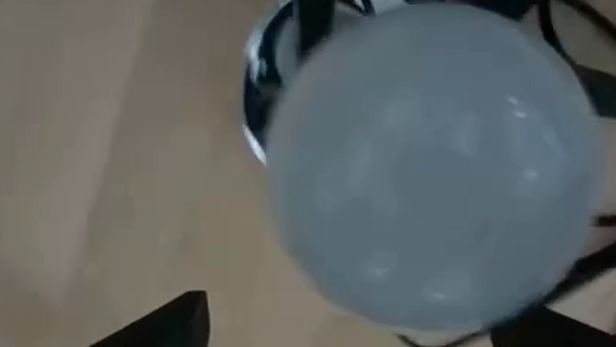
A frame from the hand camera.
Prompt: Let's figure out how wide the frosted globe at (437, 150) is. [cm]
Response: 6.0 centimetres

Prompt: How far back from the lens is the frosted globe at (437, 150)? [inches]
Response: 3.2 inches

